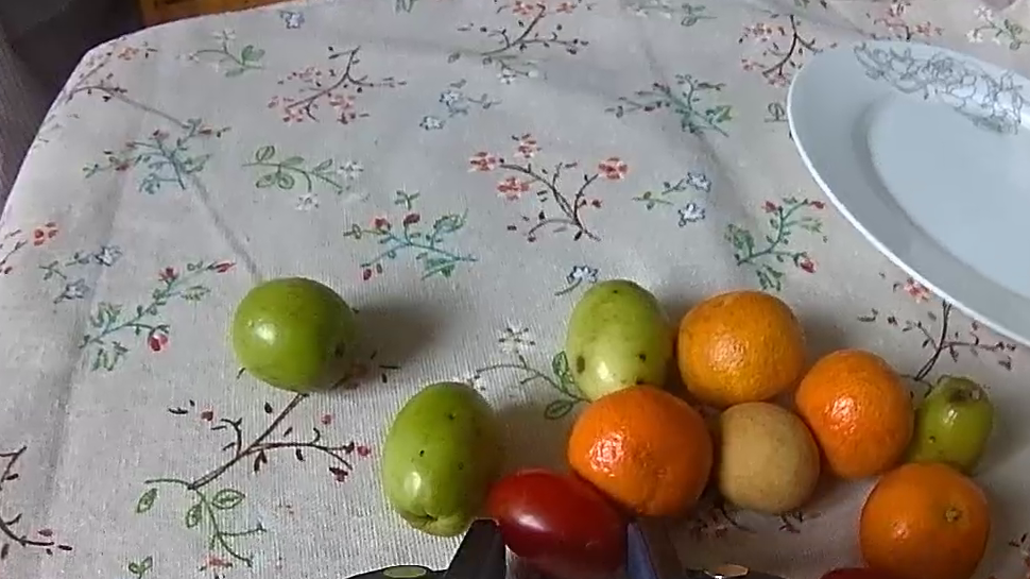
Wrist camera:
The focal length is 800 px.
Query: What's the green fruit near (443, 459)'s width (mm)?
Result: 25mm
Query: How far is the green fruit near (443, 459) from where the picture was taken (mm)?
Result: 167mm
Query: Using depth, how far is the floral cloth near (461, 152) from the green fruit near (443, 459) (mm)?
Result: 143mm
